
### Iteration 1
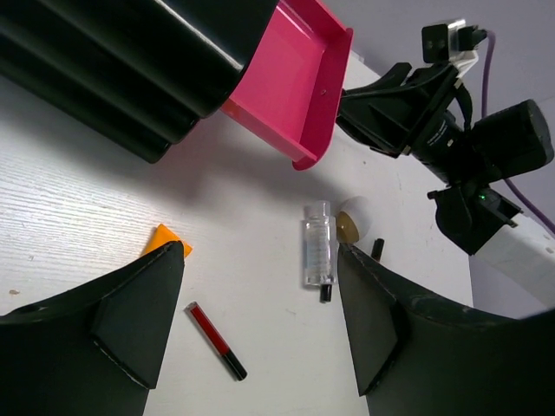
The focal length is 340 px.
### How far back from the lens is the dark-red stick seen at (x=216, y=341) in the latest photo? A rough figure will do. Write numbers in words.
Thirty-seven centimetres

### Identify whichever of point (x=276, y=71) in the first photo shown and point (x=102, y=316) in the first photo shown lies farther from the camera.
Point (x=276, y=71) in the first photo shown


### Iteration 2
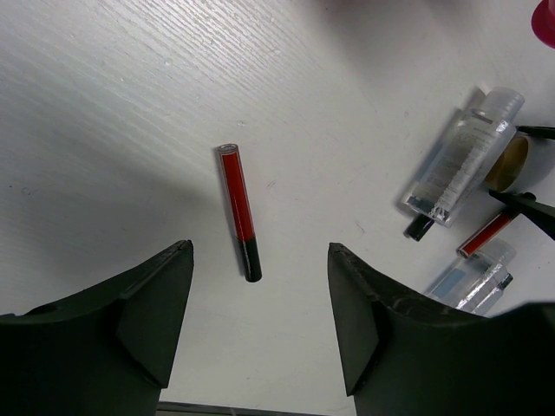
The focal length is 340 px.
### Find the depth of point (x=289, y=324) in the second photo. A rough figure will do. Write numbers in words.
Thirty-one centimetres


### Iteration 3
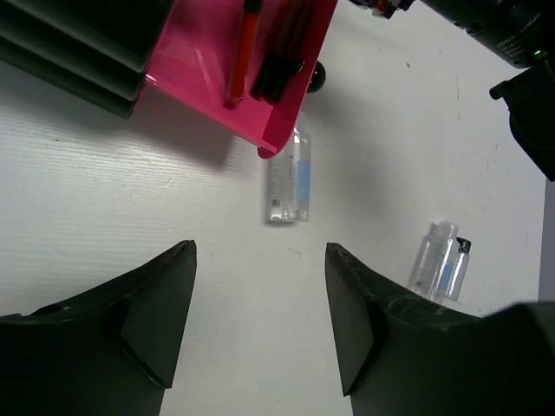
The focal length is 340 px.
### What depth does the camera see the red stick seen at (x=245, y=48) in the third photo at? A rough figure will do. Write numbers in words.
Twenty-five centimetres

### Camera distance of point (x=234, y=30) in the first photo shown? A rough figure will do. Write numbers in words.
Twenty-three centimetres

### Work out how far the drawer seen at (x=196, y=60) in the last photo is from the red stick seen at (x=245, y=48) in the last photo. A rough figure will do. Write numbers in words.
Four centimetres

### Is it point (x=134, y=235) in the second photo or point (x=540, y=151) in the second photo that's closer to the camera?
Point (x=134, y=235) in the second photo

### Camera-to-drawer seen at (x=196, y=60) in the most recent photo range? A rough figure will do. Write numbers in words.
Twenty-seven centimetres

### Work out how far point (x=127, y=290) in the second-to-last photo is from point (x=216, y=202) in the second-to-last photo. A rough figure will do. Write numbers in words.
Fourteen centimetres

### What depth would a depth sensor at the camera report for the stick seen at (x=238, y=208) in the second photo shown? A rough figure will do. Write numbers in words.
Twenty-three centimetres

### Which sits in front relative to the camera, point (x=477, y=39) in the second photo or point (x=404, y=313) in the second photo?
Point (x=404, y=313) in the second photo

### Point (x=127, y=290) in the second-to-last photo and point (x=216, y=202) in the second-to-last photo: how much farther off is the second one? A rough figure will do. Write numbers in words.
Fourteen centimetres

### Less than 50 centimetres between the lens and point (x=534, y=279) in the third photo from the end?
Yes

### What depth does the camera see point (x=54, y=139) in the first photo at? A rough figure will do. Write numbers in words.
Thirty-two centimetres

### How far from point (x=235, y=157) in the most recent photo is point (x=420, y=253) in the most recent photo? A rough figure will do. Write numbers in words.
Thirty-one centimetres

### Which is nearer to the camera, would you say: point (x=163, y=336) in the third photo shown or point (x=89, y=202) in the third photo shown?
Point (x=163, y=336) in the third photo shown

